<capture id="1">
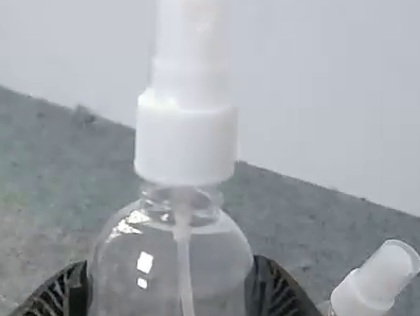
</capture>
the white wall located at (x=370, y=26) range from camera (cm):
46.9
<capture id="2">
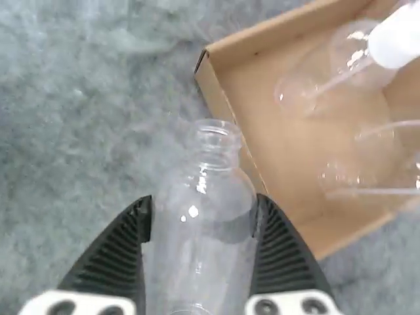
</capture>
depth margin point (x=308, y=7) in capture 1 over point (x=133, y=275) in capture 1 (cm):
37.5
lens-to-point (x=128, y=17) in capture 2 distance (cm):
22.6
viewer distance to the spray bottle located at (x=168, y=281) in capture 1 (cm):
10.9
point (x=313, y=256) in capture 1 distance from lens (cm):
48.2
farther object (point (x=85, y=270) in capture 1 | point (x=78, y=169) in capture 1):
point (x=78, y=169) in capture 1
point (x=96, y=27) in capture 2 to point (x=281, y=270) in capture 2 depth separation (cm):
13.1
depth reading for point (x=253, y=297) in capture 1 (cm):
12.1
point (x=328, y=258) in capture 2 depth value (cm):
24.7
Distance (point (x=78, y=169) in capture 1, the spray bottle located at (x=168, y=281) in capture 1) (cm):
47.0
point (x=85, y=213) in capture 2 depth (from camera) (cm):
21.4
